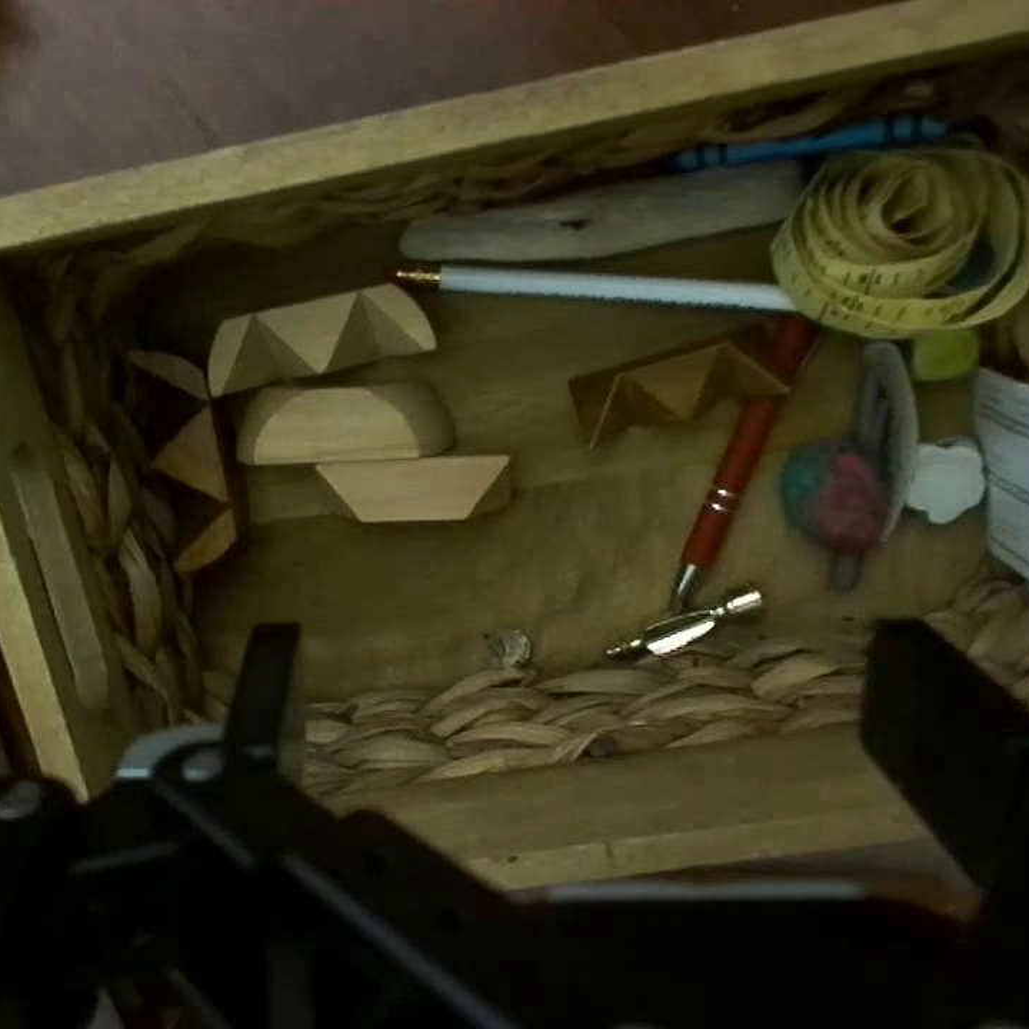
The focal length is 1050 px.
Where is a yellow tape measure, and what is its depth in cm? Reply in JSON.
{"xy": [908, 247], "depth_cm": 27.9}
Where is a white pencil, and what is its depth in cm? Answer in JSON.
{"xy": [458, 276], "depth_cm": 33.4}
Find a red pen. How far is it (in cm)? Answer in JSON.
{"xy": [793, 333], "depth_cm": 32.2}
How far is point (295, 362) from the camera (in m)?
0.346
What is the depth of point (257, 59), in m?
0.335
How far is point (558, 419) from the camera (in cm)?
35.1
